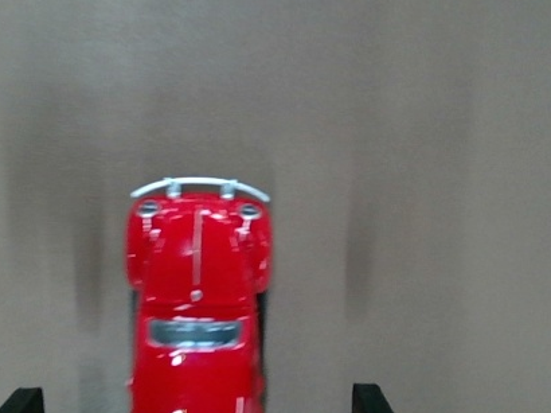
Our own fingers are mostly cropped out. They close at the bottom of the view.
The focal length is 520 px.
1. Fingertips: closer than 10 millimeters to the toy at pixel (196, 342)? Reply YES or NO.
NO
